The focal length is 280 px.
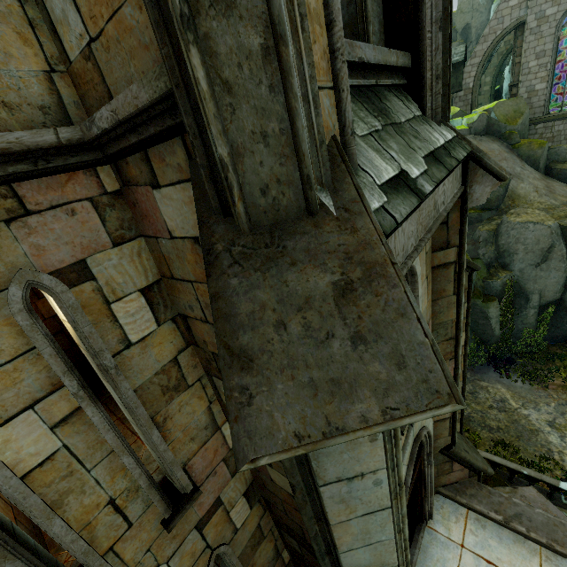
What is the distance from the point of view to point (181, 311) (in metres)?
3.06

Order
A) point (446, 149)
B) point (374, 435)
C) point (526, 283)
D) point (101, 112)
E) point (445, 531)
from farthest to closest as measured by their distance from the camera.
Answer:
point (526, 283), point (445, 531), point (446, 149), point (101, 112), point (374, 435)

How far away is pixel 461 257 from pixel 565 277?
669 inches

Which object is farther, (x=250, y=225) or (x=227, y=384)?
(x=250, y=225)

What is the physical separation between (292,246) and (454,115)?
31799mm

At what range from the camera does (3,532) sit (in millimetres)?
2191

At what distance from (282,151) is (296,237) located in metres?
0.41

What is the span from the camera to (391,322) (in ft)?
4.01

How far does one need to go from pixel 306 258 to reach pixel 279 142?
0.56 metres

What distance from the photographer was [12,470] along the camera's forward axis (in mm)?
2188

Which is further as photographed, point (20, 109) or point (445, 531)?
point (445, 531)

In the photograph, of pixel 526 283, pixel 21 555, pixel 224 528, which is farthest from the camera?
pixel 526 283

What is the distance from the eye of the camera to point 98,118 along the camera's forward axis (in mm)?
1940

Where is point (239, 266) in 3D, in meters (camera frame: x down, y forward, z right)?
(-0.09, 1.40, -0.22)

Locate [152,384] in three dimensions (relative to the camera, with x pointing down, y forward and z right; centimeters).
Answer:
(107, 300, -138)

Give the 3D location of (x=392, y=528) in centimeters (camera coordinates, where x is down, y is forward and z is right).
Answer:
(191, 221, 85)

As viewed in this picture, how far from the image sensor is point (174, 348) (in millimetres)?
3162

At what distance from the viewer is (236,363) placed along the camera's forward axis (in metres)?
1.21

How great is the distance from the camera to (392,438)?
200 centimetres

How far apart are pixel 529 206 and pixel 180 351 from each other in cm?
2530

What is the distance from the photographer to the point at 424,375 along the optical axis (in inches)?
44.4

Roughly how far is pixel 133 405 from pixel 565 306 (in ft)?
73.4

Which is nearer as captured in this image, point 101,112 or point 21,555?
point 101,112
